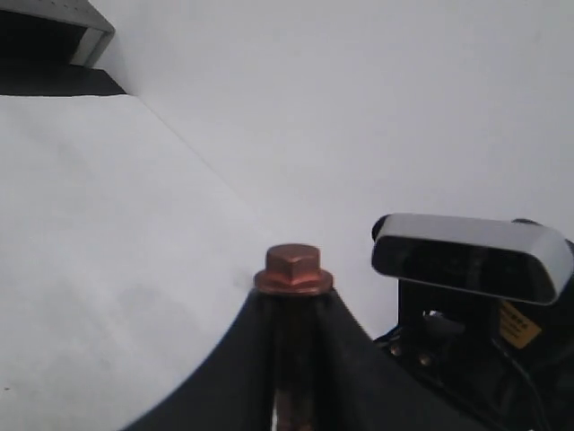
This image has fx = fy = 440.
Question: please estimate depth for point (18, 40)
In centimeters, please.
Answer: 55.6 centimeters

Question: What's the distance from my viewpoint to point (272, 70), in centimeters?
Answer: 58.8 centimeters

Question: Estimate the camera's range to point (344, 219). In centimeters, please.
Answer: 60.6 centimeters

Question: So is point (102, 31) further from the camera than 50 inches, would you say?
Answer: No

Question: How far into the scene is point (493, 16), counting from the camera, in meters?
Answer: 0.481 meters

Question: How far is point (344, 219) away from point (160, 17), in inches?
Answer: 15.1 inches

